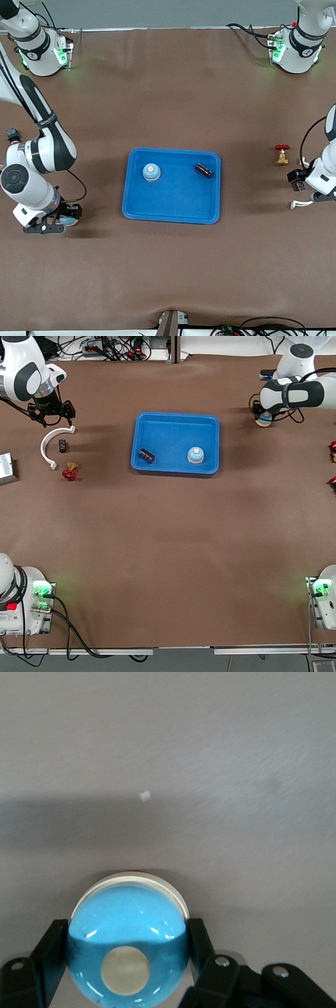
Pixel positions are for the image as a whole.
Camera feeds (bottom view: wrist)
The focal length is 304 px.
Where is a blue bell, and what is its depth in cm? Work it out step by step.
Pixel: (128, 947)
Edge pixels: (67, 940), (187, 940)
Size in the image = 187 - 67 = 120 px
True size ≈ 5.3 cm
Distance = focal length · true size / size in the image = 304 · 5.3 / 120 = 13.4 cm
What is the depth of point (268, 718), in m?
0.17
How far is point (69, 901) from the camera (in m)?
0.18
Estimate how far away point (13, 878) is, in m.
0.18
